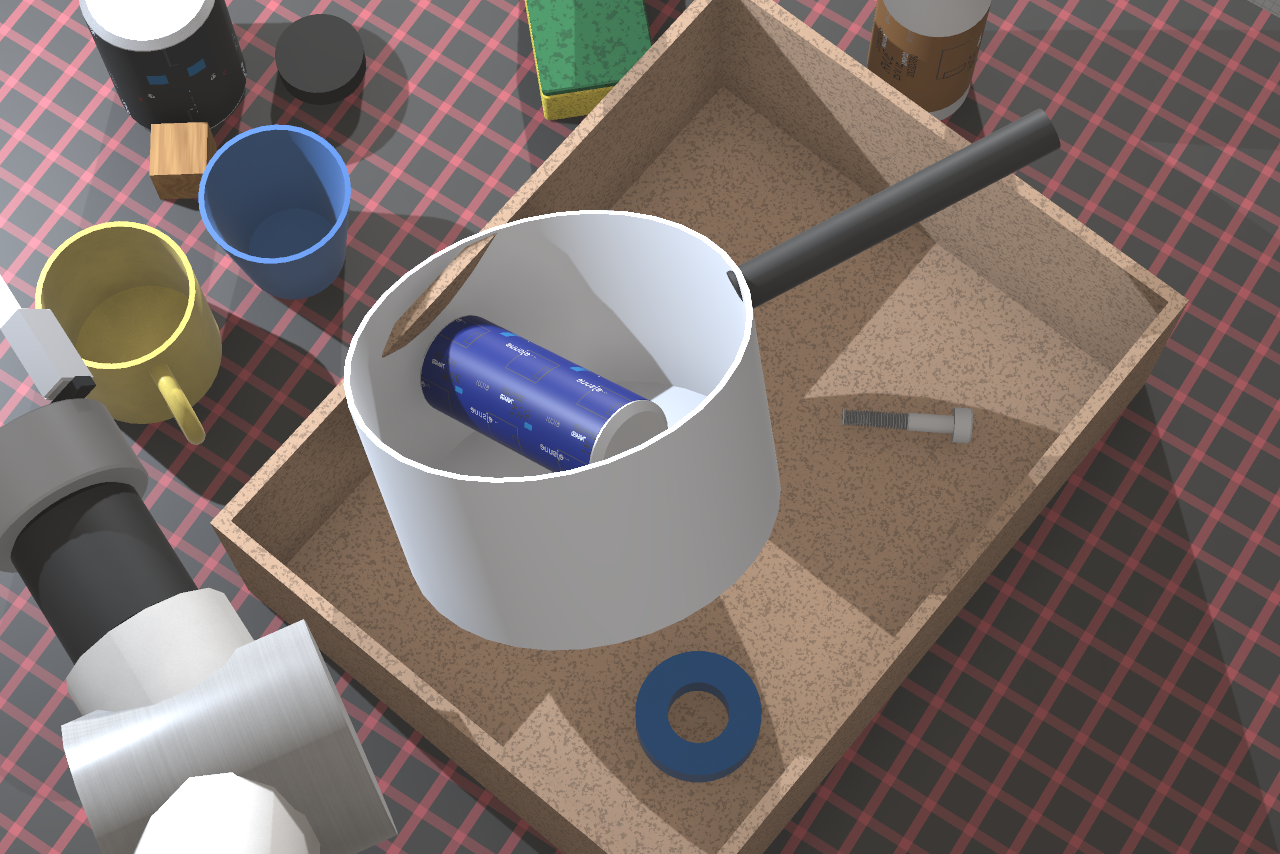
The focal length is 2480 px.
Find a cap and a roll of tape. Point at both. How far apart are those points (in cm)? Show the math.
Cap: pixel (320, 59), depth ≈ 141.6 cm
Roll of tape: pixel (714, 682), depth ≈ 128.6 cm
Offset across the image ≈ 40.7 cm
Depth offset = 141.6 - 128.6 = 13.0 cm
Straight-line distance = √(offset across the image² + depth offset²) = √(40.7² + 13.0²) = 42.7 cm
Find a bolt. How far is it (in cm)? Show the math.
Location: (917, 422)
Opposite edges: (842, 425), (972, 425)
Size in pixels = 972 - 842 = 130 px
Actual size ≈ 7.0 cm
Depth = focal length × actual size / size in pixels = 2480 × 7.0 / 130 = 133.5 cm
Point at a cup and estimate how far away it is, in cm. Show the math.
Location: (279, 208)
Opposite edges: (227, 143), (342, 266)
Size in pixels = √((342 - 227)² + (266 - 143)²) = 168 px
Actual size ≈ 9.1 cm
Depth = focal length × actual size / size in pixels = 2480 × 9.1 / 168 = 134.3 cm
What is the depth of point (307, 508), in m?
1.297
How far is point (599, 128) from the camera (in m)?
1.292
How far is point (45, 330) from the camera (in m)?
1.057
